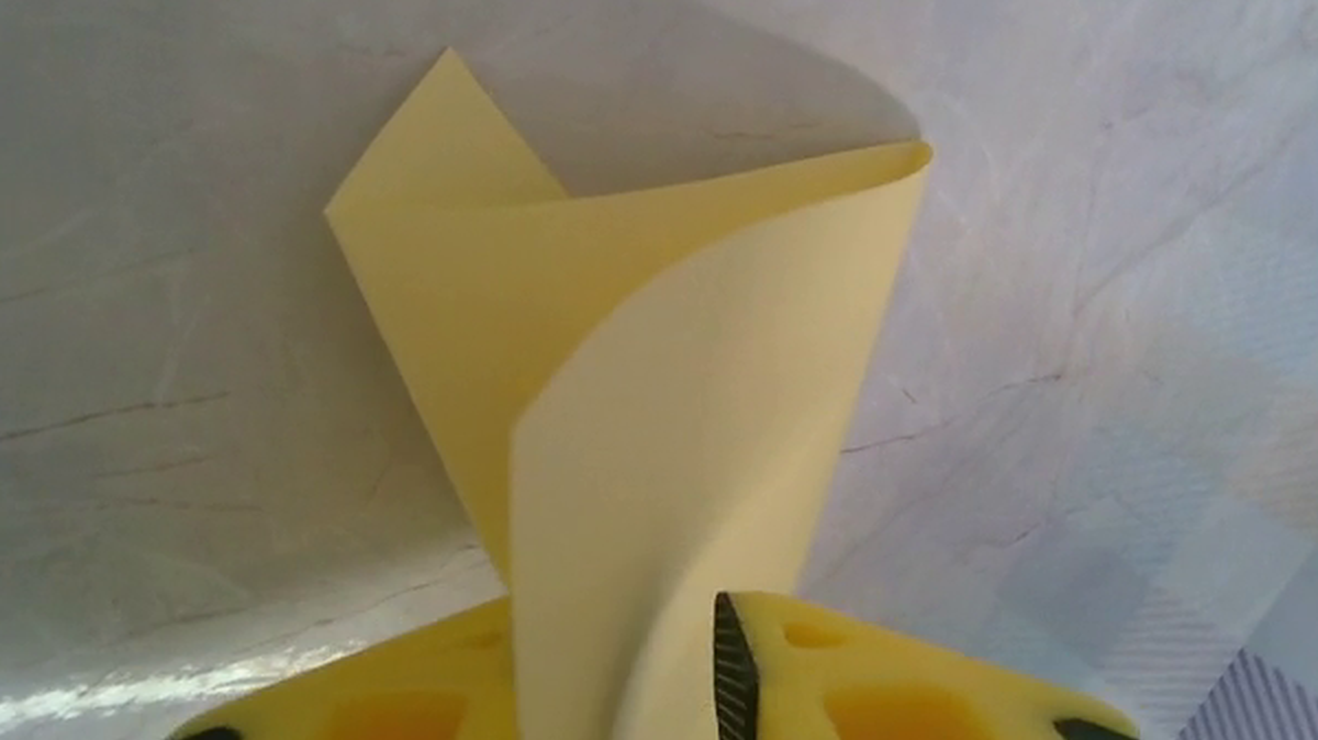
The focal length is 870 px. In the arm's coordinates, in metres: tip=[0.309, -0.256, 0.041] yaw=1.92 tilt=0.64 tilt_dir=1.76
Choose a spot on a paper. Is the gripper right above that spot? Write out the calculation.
Paper: pixel (631, 370)
Where the gripper would land: (537, 515)
Offset right in the picture ≈ 0.009 m
Offset up in the picture ≈ 0.023 m
Picture right, in the arm's axes = (cos(yaw), sin(yaw)) = (cos(1.92), sin(1.92)) = (-0.342, 0.940)
Picture up, in the arm's axes = (-sin(yaw), cos(yaw)) = (-0.940, -0.342)
Move = offset right × picture right + offset up × picture up = 0.009 × (-0.342, 0.940) + 0.023 × (-0.940, -0.342) = (-0.025, 0.001) m
New position = tip + move = (0.309, -0.256) + (-0.025, 0.001) = (0.284, -0.255) m
Length of the move = √((-0.025)² + 0.001²) = 0.025 m
Lined up (within 0.02 m)? 0.025 ≥ 0.02, so no
